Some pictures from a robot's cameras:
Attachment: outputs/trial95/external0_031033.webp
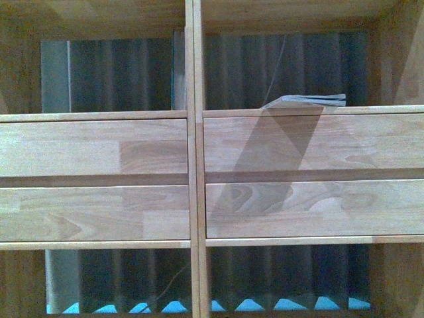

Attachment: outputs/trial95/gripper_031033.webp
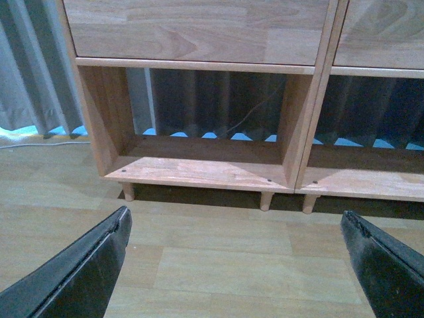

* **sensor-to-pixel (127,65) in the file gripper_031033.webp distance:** 0.60m.
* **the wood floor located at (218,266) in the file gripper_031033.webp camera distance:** 0.69m.
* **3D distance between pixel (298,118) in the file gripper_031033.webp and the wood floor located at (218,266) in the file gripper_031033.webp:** 0.44m.
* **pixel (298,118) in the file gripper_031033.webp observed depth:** 0.69m.
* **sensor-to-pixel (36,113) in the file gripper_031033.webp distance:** 1.06m.
